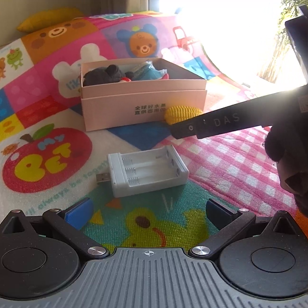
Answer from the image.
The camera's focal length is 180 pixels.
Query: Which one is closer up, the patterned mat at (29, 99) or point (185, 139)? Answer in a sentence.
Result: Of the patterned mat at (29, 99) and point (185, 139), the one in front from the camera's view is point (185, 139).
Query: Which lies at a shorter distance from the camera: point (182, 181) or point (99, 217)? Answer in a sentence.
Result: Between point (99, 217) and point (182, 181), the nearer to the camera turns out to be point (99, 217).
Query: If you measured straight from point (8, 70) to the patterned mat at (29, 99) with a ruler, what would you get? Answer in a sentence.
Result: Measured in 3D, the distance from point (8, 70) to the patterned mat at (29, 99) is 4.5 inches.
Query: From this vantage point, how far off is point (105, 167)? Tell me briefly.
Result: The depth of point (105, 167) is 7.6 inches.
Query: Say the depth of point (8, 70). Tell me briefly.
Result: Point (8, 70) has a depth from the camera of 11.4 inches.
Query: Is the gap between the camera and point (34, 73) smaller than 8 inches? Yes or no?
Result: no
